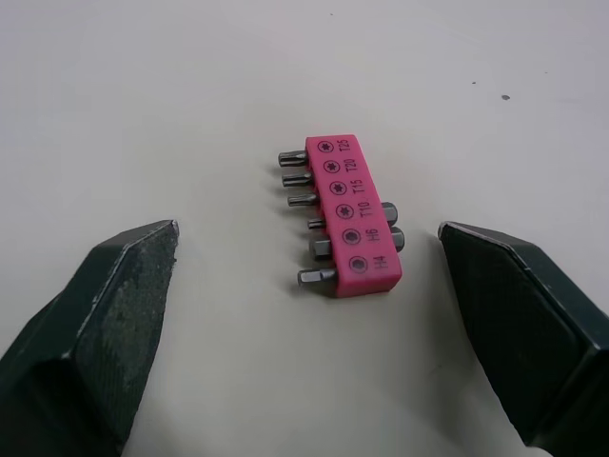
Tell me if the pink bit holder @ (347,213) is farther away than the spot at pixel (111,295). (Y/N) Y
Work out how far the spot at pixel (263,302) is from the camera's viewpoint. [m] around 0.094 metres
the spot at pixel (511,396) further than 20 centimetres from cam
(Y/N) N
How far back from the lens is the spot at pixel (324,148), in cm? around 10.2 centimetres
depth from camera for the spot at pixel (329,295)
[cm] around 9.6 centimetres
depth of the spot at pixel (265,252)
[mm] around 101 millimetres
